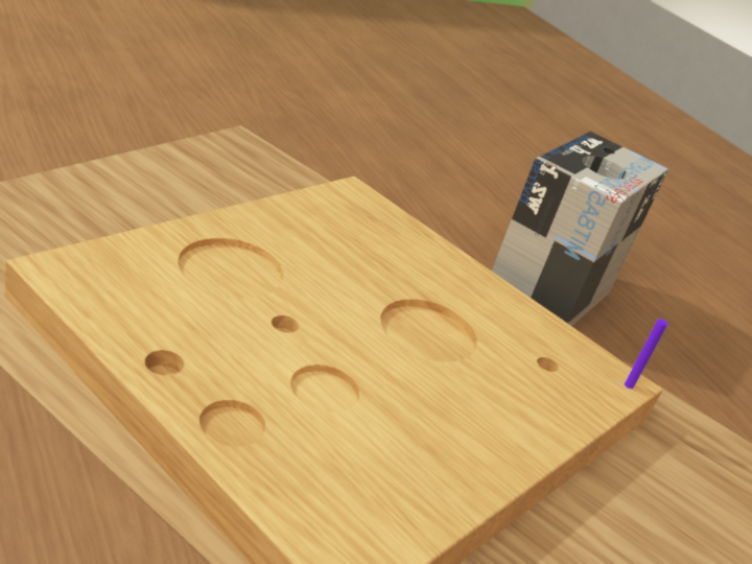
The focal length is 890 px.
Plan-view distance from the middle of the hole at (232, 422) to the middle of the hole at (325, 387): 4 cm
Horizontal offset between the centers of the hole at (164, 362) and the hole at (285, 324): 6 cm
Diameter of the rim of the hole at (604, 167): 2 cm
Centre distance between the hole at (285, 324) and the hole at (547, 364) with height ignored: 11 cm
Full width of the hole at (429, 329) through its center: 4 cm
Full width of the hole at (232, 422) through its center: 2 cm
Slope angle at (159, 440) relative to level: 90 deg
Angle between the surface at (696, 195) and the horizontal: 0 deg
